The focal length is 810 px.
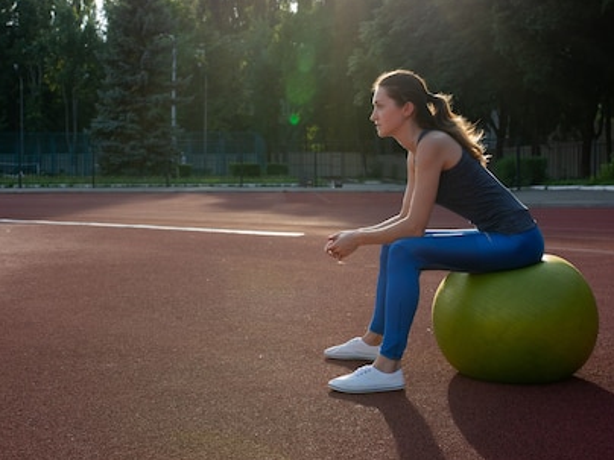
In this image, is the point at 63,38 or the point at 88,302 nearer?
the point at 88,302

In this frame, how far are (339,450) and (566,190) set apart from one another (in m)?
28.2

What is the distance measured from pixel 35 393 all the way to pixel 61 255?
6.48m

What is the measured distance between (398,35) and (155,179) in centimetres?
1455

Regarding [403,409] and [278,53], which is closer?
[403,409]

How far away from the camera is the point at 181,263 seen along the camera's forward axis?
9860 mm

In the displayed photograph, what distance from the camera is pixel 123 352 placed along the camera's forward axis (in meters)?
5.34

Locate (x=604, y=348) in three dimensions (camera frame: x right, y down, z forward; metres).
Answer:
(1.98, 0.79, 5.51)

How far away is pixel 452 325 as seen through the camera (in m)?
4.61

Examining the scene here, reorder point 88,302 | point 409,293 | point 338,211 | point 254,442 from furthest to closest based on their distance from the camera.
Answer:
point 338,211
point 88,302
point 409,293
point 254,442

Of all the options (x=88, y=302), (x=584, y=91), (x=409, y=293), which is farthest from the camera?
(x=584, y=91)

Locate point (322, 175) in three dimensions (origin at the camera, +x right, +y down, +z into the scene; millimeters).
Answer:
(1066, -3683, 54403)

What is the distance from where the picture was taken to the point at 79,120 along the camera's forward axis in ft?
212

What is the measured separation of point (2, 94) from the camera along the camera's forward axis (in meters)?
62.5

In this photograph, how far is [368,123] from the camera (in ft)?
195

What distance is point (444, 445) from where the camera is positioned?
3.63 metres

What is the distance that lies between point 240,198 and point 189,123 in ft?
124

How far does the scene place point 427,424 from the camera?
393 centimetres

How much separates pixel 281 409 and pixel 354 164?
180 ft

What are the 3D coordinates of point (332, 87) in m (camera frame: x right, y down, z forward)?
(1.82, -10.41, 58.75)

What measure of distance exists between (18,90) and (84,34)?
704cm

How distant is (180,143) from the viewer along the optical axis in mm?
40871

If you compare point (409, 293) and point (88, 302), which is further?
point (88, 302)
